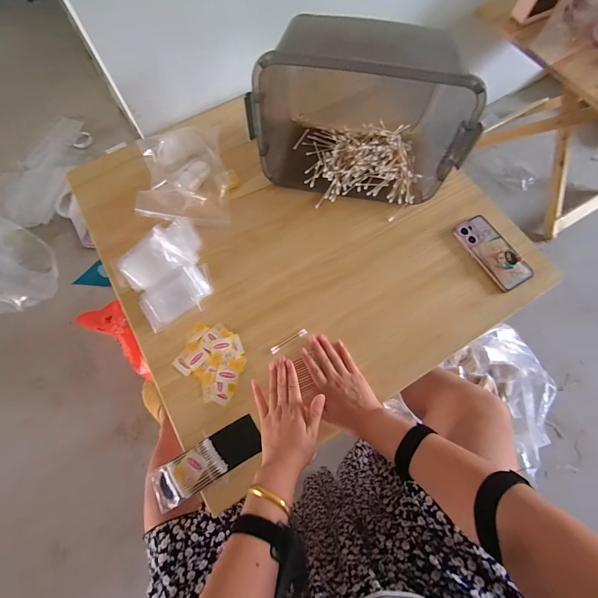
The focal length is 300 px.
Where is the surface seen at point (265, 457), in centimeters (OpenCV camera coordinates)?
(-4.9, 23.3, 44.6)

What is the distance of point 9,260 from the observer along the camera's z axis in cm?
109.0

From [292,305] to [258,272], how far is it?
96 mm

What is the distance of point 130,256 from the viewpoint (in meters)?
0.589

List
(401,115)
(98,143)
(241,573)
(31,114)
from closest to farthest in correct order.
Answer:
(241,573)
(401,115)
(98,143)
(31,114)

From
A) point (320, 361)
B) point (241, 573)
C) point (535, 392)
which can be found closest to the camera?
point (241, 573)

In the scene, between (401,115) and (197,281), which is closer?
(197,281)

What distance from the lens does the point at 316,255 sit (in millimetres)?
629

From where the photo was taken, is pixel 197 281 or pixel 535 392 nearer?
pixel 197 281

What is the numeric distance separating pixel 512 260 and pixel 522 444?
535 mm

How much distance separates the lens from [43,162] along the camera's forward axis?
4.435ft

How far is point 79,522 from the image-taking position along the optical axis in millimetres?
1068

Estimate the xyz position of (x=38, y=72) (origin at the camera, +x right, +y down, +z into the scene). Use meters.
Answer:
(-1.670, -1.454, 1.950)

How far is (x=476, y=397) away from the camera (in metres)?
0.506

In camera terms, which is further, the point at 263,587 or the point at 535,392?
the point at 535,392

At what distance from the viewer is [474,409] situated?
0.497 meters

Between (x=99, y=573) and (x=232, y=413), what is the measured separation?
1.104 m

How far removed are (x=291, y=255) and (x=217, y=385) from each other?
28.9 centimetres

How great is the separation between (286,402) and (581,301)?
1.727m

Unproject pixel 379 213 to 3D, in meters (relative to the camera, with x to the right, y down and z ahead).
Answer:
(0.172, -0.182, 0.647)

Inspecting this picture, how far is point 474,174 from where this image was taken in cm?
153.1

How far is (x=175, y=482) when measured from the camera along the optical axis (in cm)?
47.9

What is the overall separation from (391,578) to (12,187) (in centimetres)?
181.2
